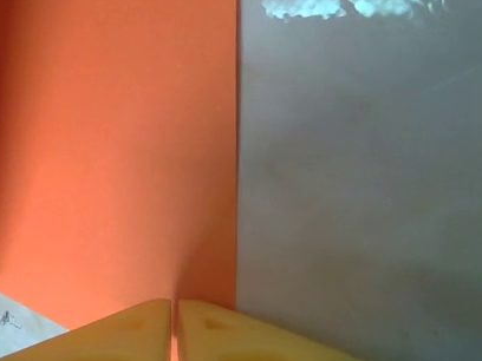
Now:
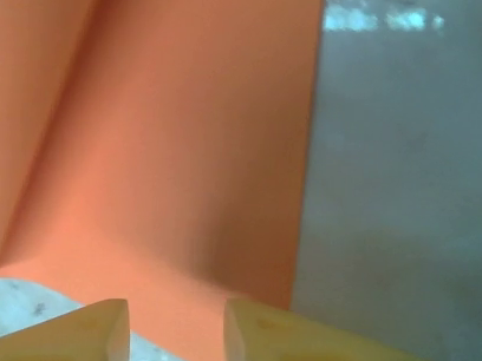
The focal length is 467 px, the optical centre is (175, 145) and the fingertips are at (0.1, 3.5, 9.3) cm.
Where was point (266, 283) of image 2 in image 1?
[215, 284]
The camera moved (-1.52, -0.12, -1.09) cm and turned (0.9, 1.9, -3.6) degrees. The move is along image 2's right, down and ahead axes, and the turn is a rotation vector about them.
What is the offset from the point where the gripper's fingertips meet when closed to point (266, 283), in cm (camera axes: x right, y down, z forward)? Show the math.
Match in image 1: (215, 284)
Lens distortion: small
Without the rotation = (215, 284) rotated by (-0.9, -1.9, 3.6) degrees = (191, 293)
Parallax in x = 191 - 266 = -75 px
Pixels from centre = 191 - 175 = 16 px
Depth = (focal length * move right - pixels from centre * move ahead) / parallax = (467 * (-1.52) - 16 * (-1.09)) / (-75) = (-709.84 - (-17.44)) / (-75) = -692.4 / (-75) = 9.2 cm
Right of the camera = (x - centre x) * depth / focal length = (266 - 175) * 9.2 / 467 = 1.8 cm
Down from the camera = (y - centre y) * depth / focal length = (283 - 145) * 9.2 / 467 = 2.7 cm
From the fingertips = (right, down, depth) - fingertips = (1.8, 2.7, 9.2) - (0.1, 3.5, 9.3) = (1.7, -0.8, -0.1) cm
If I closed now, would that point be between the fingertips? yes
